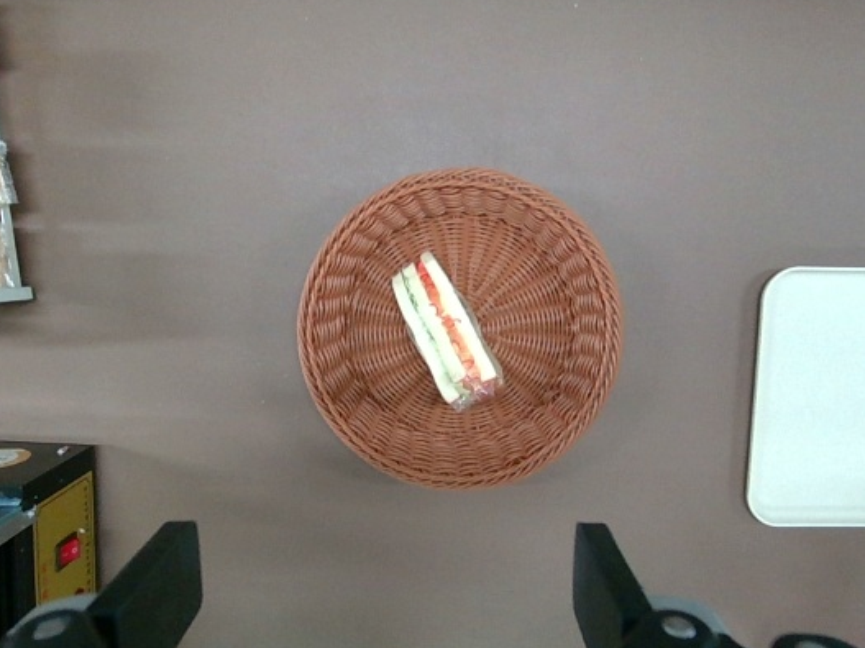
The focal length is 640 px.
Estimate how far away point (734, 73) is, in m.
0.606
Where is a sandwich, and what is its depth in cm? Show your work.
Position in the image: (443, 328)
Endpoints: (416, 345), (471, 316)
Size in pixels = sqrt((471 - 416)^2 + (345 - 316)^2) = 62 px
Real size: about 5.2 cm
Distance = focal length * real size / size in pixels = 640 * 5.2 / 62 = 53.7 cm
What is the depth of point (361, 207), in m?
0.564
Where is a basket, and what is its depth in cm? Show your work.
Position in the image: (355, 371)
Endpoints: (297, 328), (622, 328)
Size in pixels = 622 - 297 = 325 px
Real size: about 29.4 cm
Distance = focal length * real size / size in pixels = 640 * 29.4 / 325 = 57.9 cm
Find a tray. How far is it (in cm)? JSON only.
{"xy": [862, 394], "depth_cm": 63.9}
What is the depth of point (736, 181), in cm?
61.8
